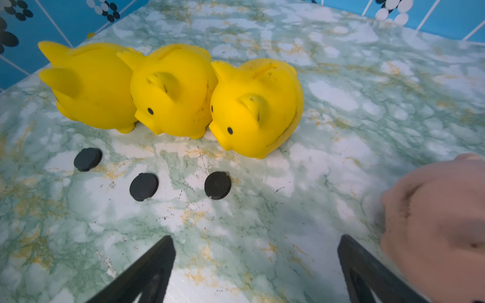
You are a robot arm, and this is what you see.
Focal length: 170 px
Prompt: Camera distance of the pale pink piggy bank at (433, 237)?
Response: 12.4 cm

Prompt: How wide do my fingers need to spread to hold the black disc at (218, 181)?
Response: 3.5 cm

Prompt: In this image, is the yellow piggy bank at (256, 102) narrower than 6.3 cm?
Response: No

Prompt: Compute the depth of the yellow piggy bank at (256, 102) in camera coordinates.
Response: 15.4 cm

